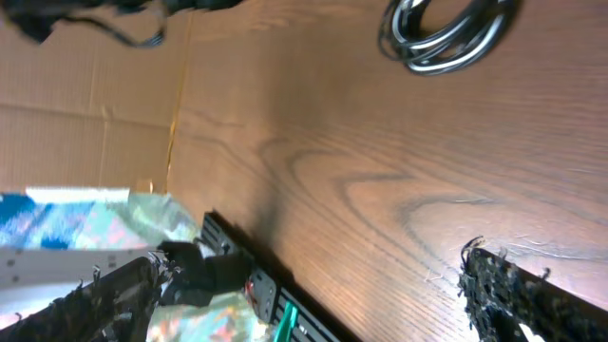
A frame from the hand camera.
What distance is the coil at 442,58 from the camera at in inches? Round it.
11

depth from camera for the point at 275,164
I need it in inches. Round it.
20

Measure the straight-line distance from the coil at 442,58 to the point at 275,164. I need it in inches. Round it.
12

Need the closer of the point at 268,241 and the point at 452,123 to the camera.
point at 452,123

I want the one farther from the camera, the point at 190,68 or the point at 518,74.
point at 190,68

How far is the point at 493,270 from the point at 452,123 in inches? Round it.
9

